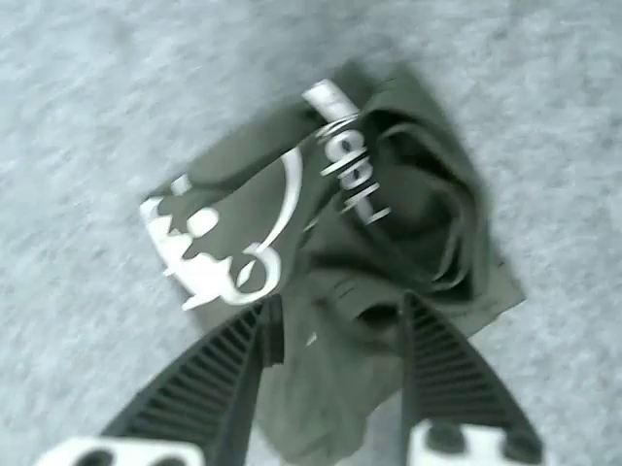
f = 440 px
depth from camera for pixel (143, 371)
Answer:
9.7 inches
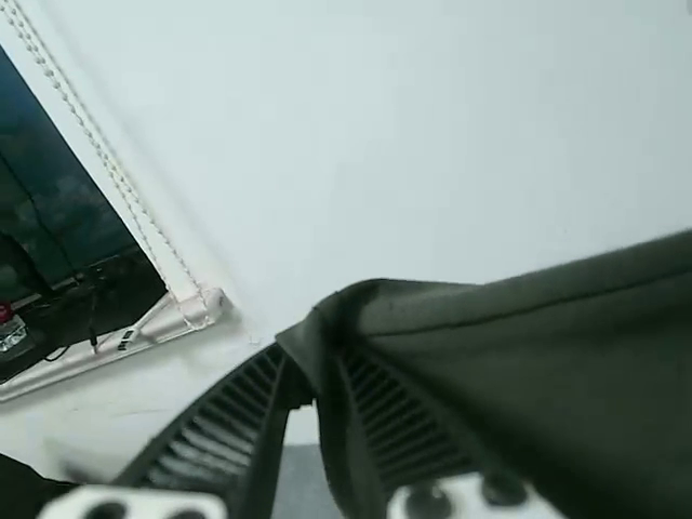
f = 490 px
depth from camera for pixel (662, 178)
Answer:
18.1 inches
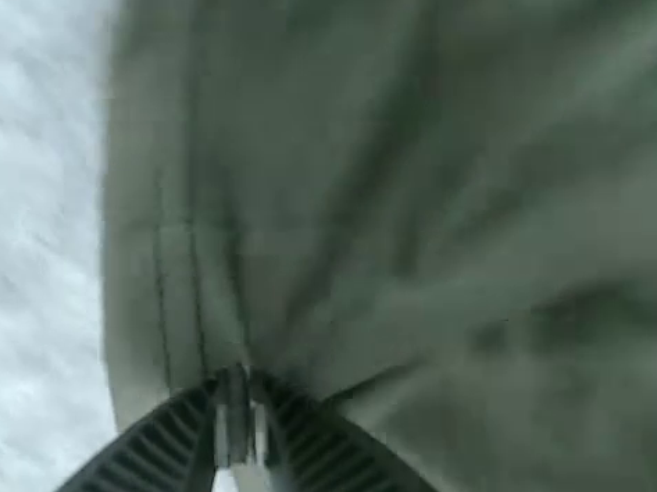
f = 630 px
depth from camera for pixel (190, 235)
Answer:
5.9 inches
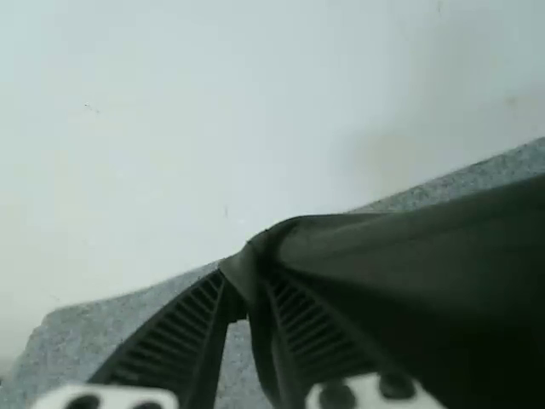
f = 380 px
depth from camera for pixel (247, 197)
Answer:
13.0 inches
